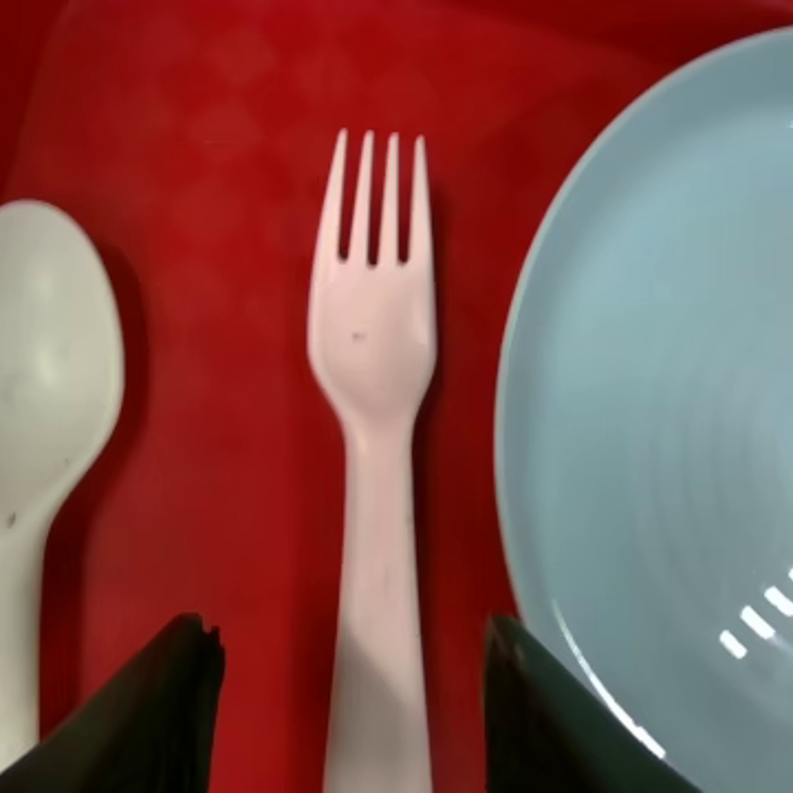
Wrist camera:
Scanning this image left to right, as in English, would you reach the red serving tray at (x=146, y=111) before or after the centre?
before

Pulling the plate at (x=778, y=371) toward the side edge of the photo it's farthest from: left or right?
left

